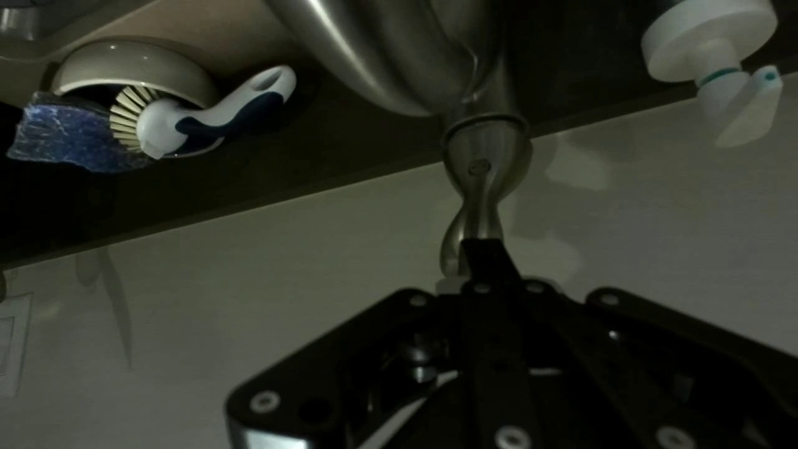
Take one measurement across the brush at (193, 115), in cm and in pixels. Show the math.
True size ≈ 14.2 cm
Edges: (110, 127), (283, 104)
Size in pixels = √((283 - 110)² + (127 - 104)²) = 175 px
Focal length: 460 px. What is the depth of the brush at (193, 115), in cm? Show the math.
Depth = focal length · true size / size in pixels = 460 · 14.2 / 175 = 37.3 cm
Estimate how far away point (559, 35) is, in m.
0.331
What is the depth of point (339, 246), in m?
0.403
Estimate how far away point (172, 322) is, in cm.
46.1
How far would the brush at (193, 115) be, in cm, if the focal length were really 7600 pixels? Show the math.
Depth = focal length · true size / size in pixels = 7600 · 14.2 / 175 = 616.7 cm
